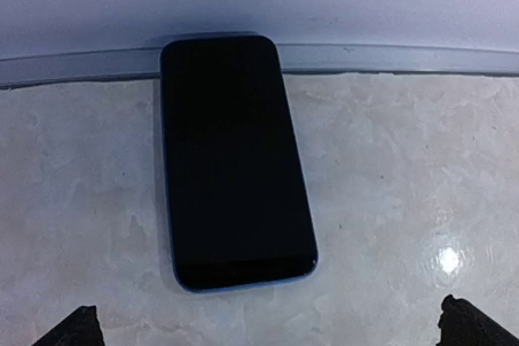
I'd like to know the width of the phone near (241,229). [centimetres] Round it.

7 cm

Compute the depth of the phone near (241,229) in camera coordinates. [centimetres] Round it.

20 cm

